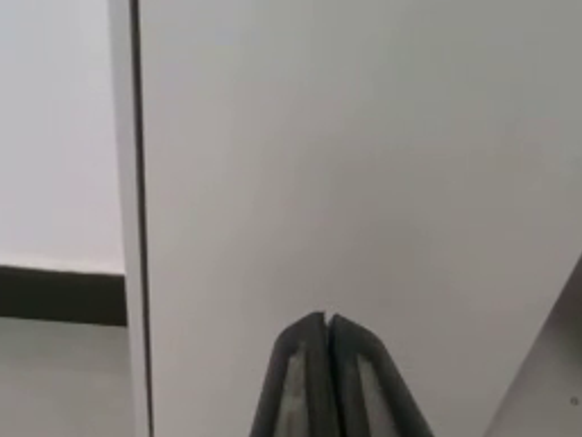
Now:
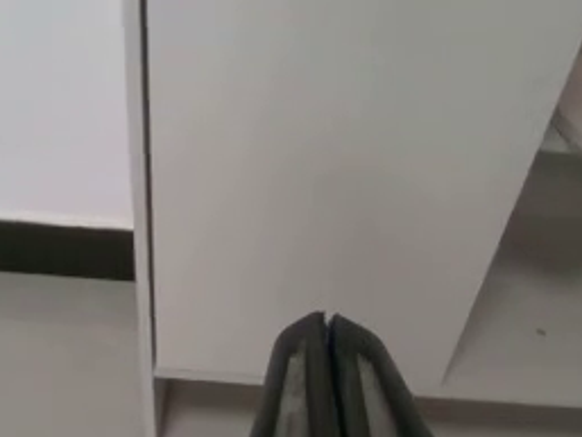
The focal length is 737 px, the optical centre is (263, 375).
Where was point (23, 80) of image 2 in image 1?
[8, 118]
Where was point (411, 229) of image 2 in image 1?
[439, 312]
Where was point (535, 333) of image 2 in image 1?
[569, 404]
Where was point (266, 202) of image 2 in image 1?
[273, 284]
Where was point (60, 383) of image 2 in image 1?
out of view
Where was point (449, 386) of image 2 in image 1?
out of view
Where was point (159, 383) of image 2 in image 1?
out of view
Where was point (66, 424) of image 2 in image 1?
out of view
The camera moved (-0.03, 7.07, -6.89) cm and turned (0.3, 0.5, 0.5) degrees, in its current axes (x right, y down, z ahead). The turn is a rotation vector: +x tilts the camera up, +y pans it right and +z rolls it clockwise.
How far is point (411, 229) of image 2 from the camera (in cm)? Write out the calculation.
In image 1: (439, 312)
Lens distortion: small
Without the rotation = (439, 312) rotated by (-0.3, -0.5, -0.5) degrees = (432, 315)
Parallax in y = 315 - 229 = 86 px
Pixels from centre = 315 - 375 = -60 px
Depth = (focal length * move down - pixels from centre * move ahead) / parallax = (737 * 7.07 - (-60) * (-6.89)) / 86 = (5210.59 - 413.4) / 86 = 4797.19 / 86 = 55.8 cm
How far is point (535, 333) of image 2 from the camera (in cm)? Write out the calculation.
In image 1: (569, 404)
Lens distortion: small
Without the rotation = (569, 404) rotated by (-0.3, -0.5, -0.5) degrees = (562, 405)
Parallax in y = 405 - 333 = 72 px
Pixels from centre = 405 - 375 = 30 px
Depth = (focal length * move down - pixels from centre * move ahead) / parallax = (737 * 7.07 - 30 * (-6.89)) / 72 = (5210.59 - (-206.7)) / 72 = 5417.29 / 72 = 75.2 cm
